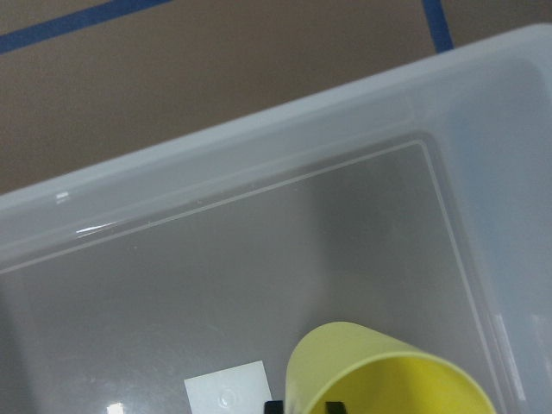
The point at (247, 303) has a depth from the camera of 224 millimeters.
The estimated depth of the point at (313, 113) from the camera is 125 millimeters.
Straight-line distance, the point at (313, 113) to the point at (319, 354): 118 millimeters.
The point at (463, 339) has a depth from the camera of 222 millimeters.
